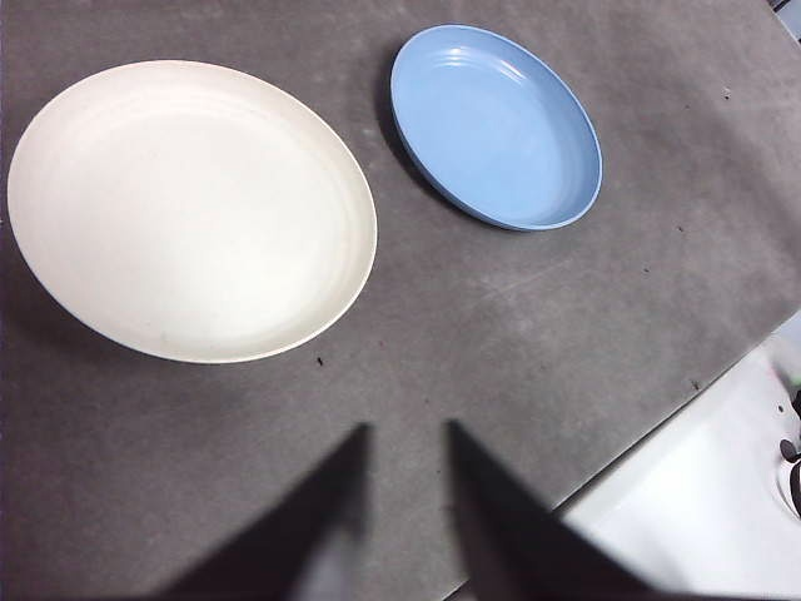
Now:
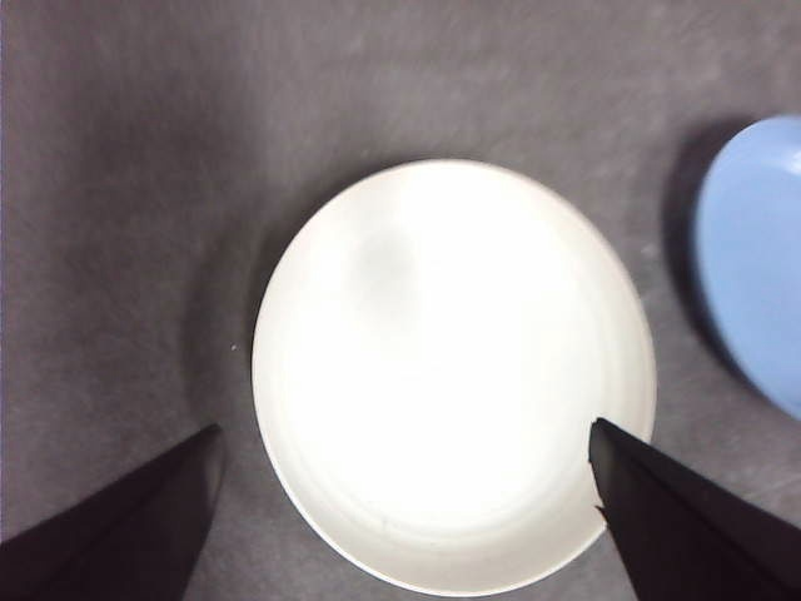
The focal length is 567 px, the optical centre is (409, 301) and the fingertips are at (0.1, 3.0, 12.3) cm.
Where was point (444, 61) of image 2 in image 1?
[164, 7]
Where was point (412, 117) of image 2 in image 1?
[141, 46]
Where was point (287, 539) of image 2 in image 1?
[74, 361]
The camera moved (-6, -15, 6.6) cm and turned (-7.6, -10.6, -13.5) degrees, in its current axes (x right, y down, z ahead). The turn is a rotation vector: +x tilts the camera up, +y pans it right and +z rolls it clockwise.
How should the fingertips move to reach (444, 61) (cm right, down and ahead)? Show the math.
Match in image 1: (164, 7)
Lens distortion: small
Corrected for the turn = (164, 7) rotated by (7.6, 10.6, 13.5) degrees = (349, -117)
Disparity in y = -117 - 61 = -178 px
Pixels from centre = -117 - 301 = -418 px
Depth = (focal length × move down - pixels from centre × move ahead) / disparity = (567 × (-15) - (-418) × 6.6) / (-178) = (-8505 - (-2758.8)) / (-178) = -5746.2 / (-178) = 32.3 cm
Right of the camera = (x - centre x) × depth / focal length = (444 - 409) × 32.3 / 567 = 2.0 cm
Down from the camera = (y - centre y) × depth / focal length = (61 - 301) × 32.3 / 567 = -13.7 cm
From the fingertips = (right, down, depth) - fingertips = (2.0, -13.7, 32.3) - (0.1, 3.0, 12.3) = (1.9, -16.7, 20.0) cm
Between the fingers? no
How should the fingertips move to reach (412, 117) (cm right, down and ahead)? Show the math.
Match in image 1: (141, 46)
Lens distortion: small
Corrected for the turn = (141, 46) rotated by (7.6, 10.6, 13.5) degrees = (319, -78)
Disparity in y = -78 - 117 = -195 px
Pixels from centre = -78 - 301 = -379 px
Depth = (focal length × move down - pixels from centre × move ahead) / disparity = (567 × (-15) - (-379) × 6.6) / (-195) = (-8505 - (-2501.4)) / (-195) = -6003.6 / (-195) = 30.8 cm
Right of the camera = (x - centre x) × depth / focal length = (412 - 409) × 30.8 / 567 = 0.2 cm
Down from the camera = (y - centre y) × depth / focal length = (117 - 301) × 30.8 / 567 = -10.0 cm
From the fingertips = (right, down, depth) - fingertips = (0.2, -10.0, 30.8) - (0.1, 3.0, 12.3) = (0.1, -13.0, 18.5) cm
Between the fingers? no
